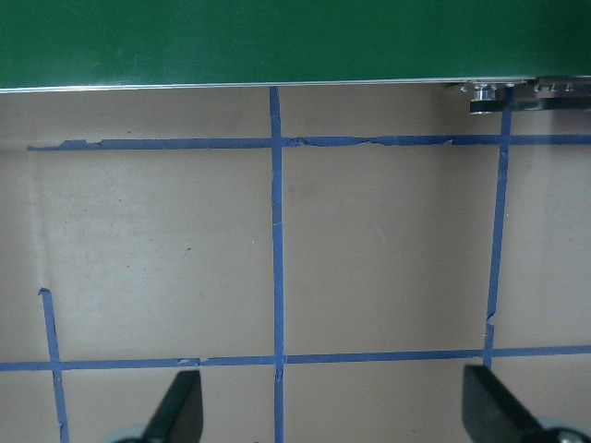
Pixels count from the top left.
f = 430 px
[INFO] more remote of the spot at pixel (57, 183) and the spot at pixel (30, 31): The spot at pixel (57, 183)
[INFO] the spot at pixel (563, 265) observed depth: 19.0 inches
[INFO] distance camera to the spot at pixel (412, 414): 20.1 inches
[INFO] camera range to the spot at pixel (574, 44): 14.3 inches
[INFO] depth at the spot at pixel (307, 190): 17.9 inches
[INFO] the spot at pixel (186, 124) distance to camera: 17.2 inches
[INFO] Euclidean distance the spot at pixel (412, 414) to the spot at pixel (307, 190): 11.7 inches
